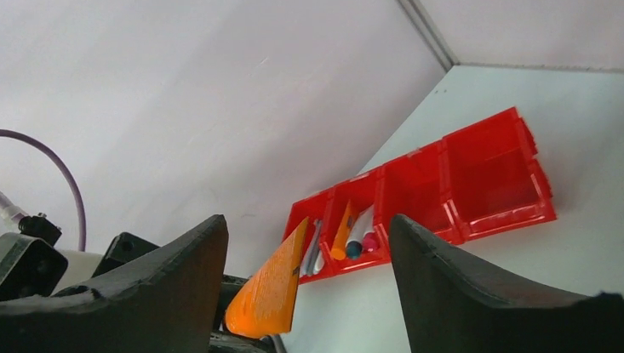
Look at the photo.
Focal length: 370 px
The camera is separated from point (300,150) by 86.0 cm.
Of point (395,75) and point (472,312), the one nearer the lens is point (472,312).
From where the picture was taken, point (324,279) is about 72.7 cm away.
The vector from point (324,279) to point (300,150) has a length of 30.2 cm.
